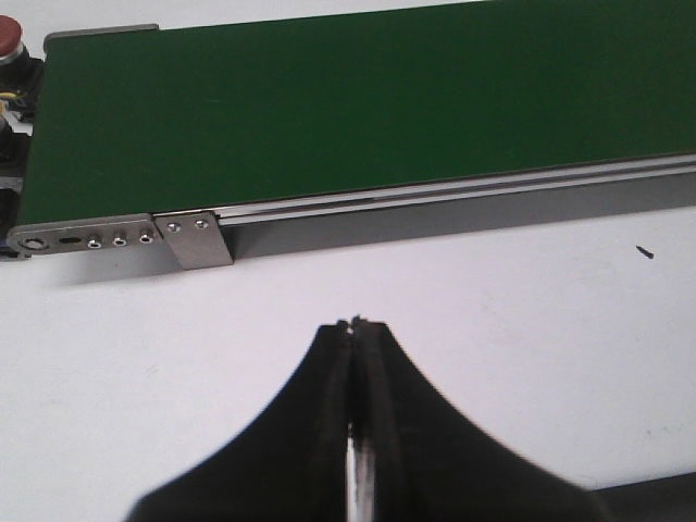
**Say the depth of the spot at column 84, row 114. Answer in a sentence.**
The estimated depth of the spot at column 84, row 114 from the camera is 13.4 inches.

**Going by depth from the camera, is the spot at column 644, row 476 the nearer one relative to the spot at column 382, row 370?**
No

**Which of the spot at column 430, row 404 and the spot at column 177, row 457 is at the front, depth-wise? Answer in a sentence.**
The nearer to the camera, of the spot at column 430, row 404 and the spot at column 177, row 457, is the spot at column 430, row 404.

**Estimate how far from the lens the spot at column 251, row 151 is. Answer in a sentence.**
The distance from the camera to the spot at column 251, row 151 is 12.9 inches.

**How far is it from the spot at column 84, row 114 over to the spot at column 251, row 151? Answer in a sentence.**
The spot at column 84, row 114 and the spot at column 251, row 151 sit about 4.4 inches from each other.

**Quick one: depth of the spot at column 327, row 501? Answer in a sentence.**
In camera coordinates, the spot at column 327, row 501 has a depth of 2.9 inches.

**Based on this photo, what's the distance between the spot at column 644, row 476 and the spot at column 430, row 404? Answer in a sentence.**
A string stretched from the spot at column 644, row 476 to the spot at column 430, row 404 would measure 11.5 inches.

